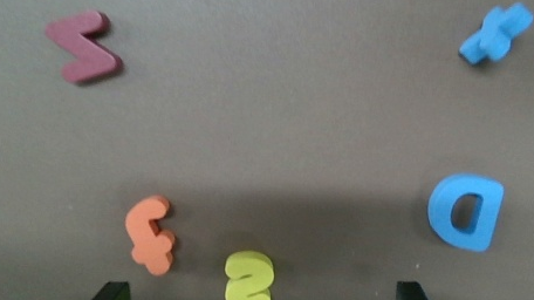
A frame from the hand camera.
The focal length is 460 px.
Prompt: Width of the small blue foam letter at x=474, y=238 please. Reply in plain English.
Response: Approximately 1.1 in.

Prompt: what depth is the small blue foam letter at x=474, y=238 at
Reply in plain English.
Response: Around 7.6 in.

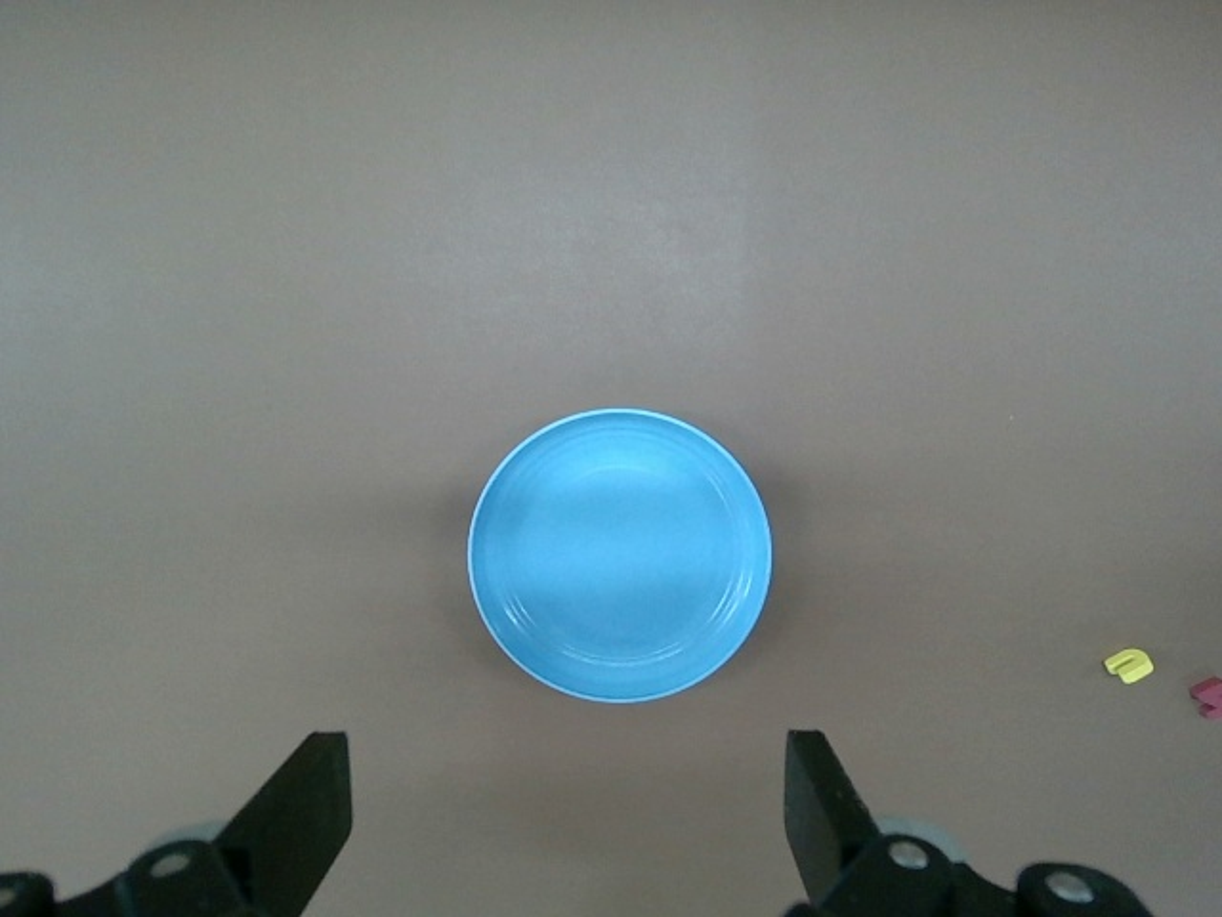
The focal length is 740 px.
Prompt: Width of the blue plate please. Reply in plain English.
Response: Approximately 7.7 in.

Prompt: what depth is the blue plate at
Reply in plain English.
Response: Around 19.8 in.

